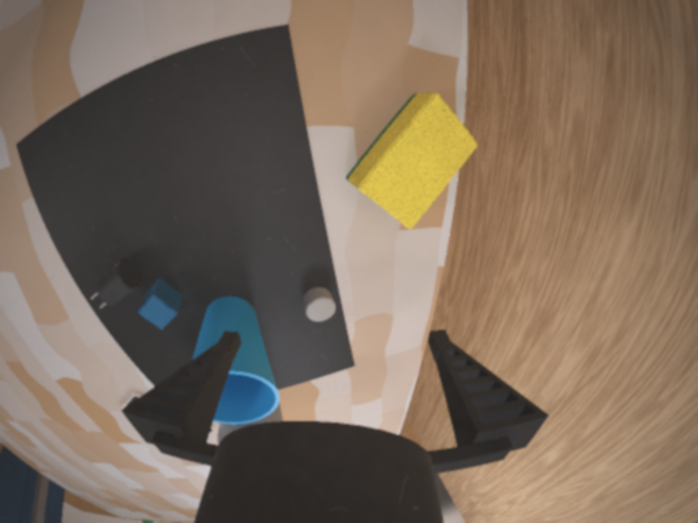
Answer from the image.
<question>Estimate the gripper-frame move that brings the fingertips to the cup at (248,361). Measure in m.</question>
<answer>I'd say 0.065 meters left, 0.051 meters down and 0.033 meters forward.</answer>
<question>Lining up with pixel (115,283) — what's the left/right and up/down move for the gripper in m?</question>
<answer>Translate 0.190 meters left and 0.002 meters up.</answer>
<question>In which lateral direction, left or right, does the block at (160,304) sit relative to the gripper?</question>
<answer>Left, I think.</answer>
